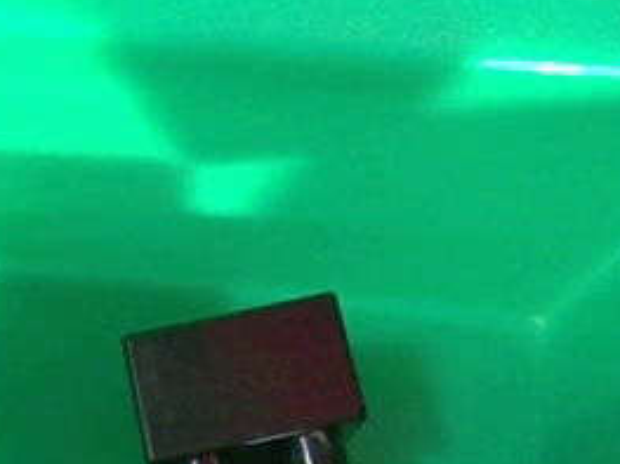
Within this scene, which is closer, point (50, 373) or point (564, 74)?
point (564, 74)

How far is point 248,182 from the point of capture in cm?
12.5

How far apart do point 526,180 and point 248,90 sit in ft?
0.122

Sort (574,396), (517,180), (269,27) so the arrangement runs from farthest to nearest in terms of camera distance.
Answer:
1. (574,396)
2. (517,180)
3. (269,27)

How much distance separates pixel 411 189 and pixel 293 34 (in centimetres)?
3.4

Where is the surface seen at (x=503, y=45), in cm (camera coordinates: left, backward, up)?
(-1.9, -10.0, 1.8)

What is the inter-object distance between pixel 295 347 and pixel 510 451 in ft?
0.167

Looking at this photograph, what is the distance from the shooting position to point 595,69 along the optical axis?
0.329 feet

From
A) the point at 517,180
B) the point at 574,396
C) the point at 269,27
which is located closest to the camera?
the point at 269,27

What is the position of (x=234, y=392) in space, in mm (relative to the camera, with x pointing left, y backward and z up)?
(10, -127, -22)

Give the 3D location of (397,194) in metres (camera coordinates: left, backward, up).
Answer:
(-0.011, -0.126, 0.005)

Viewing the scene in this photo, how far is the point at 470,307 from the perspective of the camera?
6.42 inches

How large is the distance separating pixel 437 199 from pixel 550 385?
5.2 centimetres

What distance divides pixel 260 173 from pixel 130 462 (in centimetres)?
6.0

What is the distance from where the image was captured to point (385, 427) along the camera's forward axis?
15.9 centimetres

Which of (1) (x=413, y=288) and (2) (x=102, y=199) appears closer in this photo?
(2) (x=102, y=199)

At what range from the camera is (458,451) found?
6.28 inches

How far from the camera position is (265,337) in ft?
0.428

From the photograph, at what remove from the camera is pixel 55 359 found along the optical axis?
158 millimetres

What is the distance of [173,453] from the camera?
0.403 ft

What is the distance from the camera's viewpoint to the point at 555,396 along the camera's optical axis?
0.159 meters

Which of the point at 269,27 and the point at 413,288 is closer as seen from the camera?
the point at 269,27

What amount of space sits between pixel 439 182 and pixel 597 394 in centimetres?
4.5
